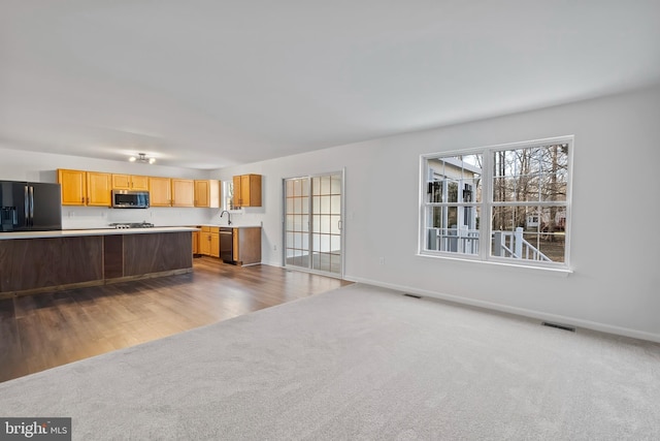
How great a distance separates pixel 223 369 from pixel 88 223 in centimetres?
650

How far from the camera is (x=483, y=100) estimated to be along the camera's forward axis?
3295 mm

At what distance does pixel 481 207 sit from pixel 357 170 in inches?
82.7

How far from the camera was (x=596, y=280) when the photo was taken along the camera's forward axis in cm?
327

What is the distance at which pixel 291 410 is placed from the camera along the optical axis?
6.17ft

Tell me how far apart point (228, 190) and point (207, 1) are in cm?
707

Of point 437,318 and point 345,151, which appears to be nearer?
point 437,318

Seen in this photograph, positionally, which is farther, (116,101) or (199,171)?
(199,171)

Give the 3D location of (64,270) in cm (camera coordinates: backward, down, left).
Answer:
(-471, 76, 410)

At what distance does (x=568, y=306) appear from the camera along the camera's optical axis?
3.42 m

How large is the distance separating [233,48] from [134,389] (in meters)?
2.52

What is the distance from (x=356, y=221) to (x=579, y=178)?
3084mm

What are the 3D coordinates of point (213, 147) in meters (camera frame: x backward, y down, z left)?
(-5.68, -1.36, 2.16)

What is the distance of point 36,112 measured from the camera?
3652 millimetres

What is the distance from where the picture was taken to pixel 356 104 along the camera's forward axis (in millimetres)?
3475

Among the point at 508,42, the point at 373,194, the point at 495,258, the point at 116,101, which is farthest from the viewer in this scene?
the point at 373,194

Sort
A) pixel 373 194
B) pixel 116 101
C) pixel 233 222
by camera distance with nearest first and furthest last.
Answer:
pixel 116 101 < pixel 373 194 < pixel 233 222

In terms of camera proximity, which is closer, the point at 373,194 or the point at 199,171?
the point at 373,194

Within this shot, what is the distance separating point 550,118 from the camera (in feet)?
11.5

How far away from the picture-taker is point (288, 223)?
6.77 m

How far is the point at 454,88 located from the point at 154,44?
8.60 feet

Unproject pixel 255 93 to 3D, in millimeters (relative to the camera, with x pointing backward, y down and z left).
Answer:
(-3166, -1319, 777)

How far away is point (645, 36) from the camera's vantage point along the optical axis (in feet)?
6.88
